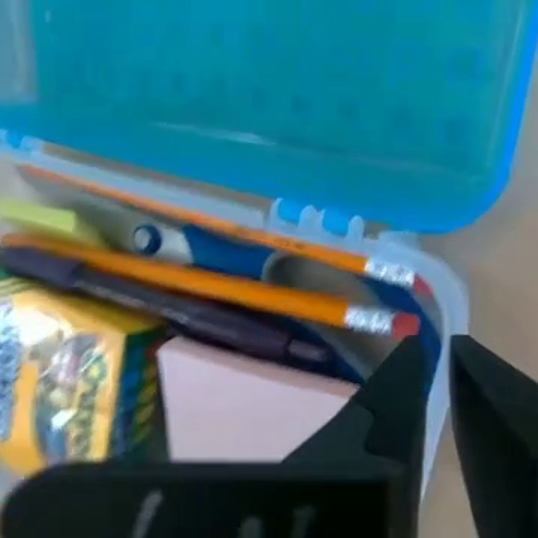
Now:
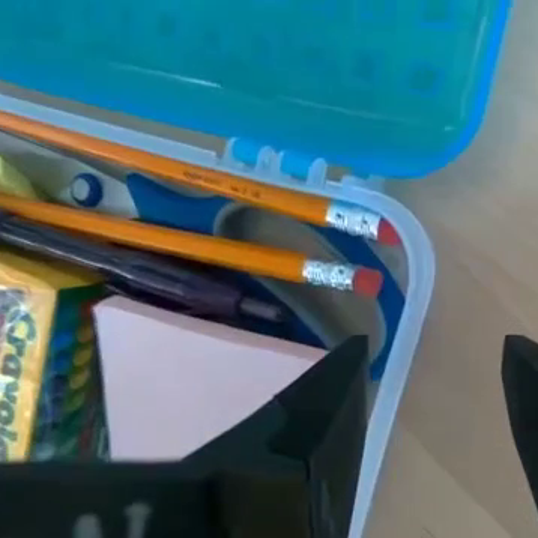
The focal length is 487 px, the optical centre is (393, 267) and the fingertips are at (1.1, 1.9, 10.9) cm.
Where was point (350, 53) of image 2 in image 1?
[385, 107]
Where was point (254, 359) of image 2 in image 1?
[300, 399]
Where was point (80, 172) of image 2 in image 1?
[141, 223]
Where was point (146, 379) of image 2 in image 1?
[207, 414]
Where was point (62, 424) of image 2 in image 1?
[131, 453]
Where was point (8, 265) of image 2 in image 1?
[83, 311]
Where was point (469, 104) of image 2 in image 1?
[497, 157]
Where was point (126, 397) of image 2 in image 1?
[191, 428]
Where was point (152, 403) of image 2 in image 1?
[211, 439]
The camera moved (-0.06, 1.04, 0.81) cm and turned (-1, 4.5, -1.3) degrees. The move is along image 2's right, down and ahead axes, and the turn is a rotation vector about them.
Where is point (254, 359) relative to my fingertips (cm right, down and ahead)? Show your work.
Same point in image 1: (300, 399)
Lens distortion: small
Corrected for the turn = (300, 399) rotated by (1, -4.5, 1.3) degrees = (257, 390)
Parallax in y = 390 - 359 = 31 px
Pixels from centre = 390 - 267 = 123 px
Depth = (focal length * move down - pixels from centre * move ahead) / parallax = (487 * 1.04 - 123 * 0.81) / 31 = (506.48 - 99.63) / 31 = 406.85 / 31 = 13.1 cm
Right of the camera = (x - centre x) * depth / focal length = (254 - 393) * 13.1 / 487 = -3.7 cm
Down from the camera = (y - centre y) * depth / focal length = (359 - 267) * 13.1 / 487 = 2.5 cm
From the fingertips = (right, down, depth) - fingertips = (-3.7, 2.5, 13.1) - (1.1, 1.9, 10.9) = (-4.8, 0.6, 2.2) cm
Between the fingers? no
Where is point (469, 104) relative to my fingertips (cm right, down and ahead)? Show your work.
Same point in image 1: (497, 157)
Lens distortion: small
Corrected for the turn = (497, 157) rotated by (1, -4.5, 1.3) degrees = (460, 152)
Parallax in y = 152 - 104 = 48 px
Pixels from centre = 152 - 267 = -115 px
Depth = (focal length * move down - pixels from centre * move ahead) / parallax = (487 * 1.04 - (-115) * 0.81) / 48 = (506.48 - (-93.15)) / 48 = 599.63 / 48 = 12.5 cm
Right of the camera = (x - centre x) * depth / focal length = (469 - 393) * 12.5 / 487 = 2.0 cm
Down from the camera = (y - centre y) * depth / focal length = (104 - 267) * 12.5 / 487 = -4.2 cm
From the fingertips = (right, down, depth) - fingertips = (2.0, -4.2, 12.5) - (1.1, 1.9, 10.9) = (0.9, -6.1, 1.6) cm
Between the fingers? no
